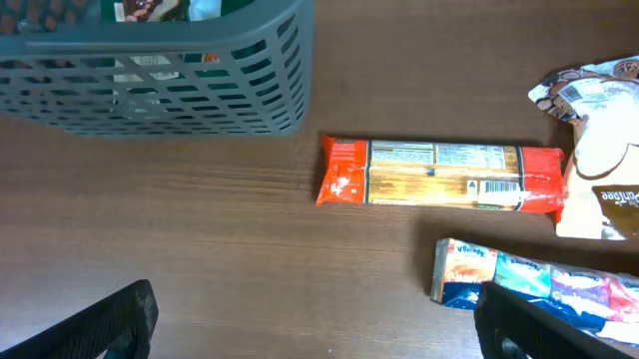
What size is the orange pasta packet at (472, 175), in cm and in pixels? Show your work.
Physical size ≈ 27.6 cm
Edge pixels: (327, 171), (561, 179)
Apparent size = √((561 - 327)² + (179 - 171)²) = 234 px
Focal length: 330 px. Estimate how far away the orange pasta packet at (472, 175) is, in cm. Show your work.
Depth = focal length × physical size / apparent size = 330 × 27.6 / 234 = 38.9 cm
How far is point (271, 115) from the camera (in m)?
0.344
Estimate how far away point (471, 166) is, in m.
0.389
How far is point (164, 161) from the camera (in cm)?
46.9
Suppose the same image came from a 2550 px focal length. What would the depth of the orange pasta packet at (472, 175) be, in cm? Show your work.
Depth = focal length × physical size / apparent size = 2550 × 27.6 / 234 = 300.8 cm
